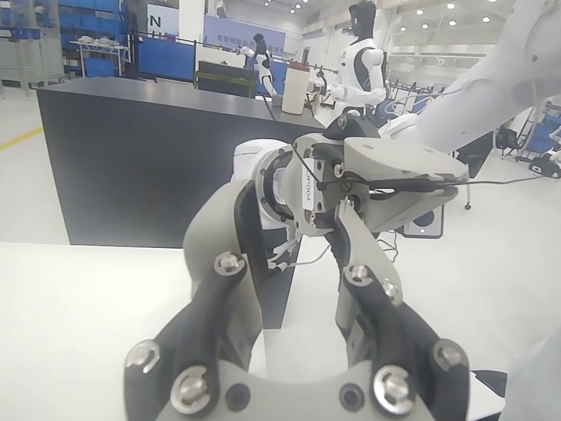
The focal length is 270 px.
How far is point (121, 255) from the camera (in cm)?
53.9
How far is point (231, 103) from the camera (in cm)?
89.2
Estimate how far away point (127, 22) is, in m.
5.229
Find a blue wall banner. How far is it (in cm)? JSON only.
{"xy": [228, 34], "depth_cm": 595.7}
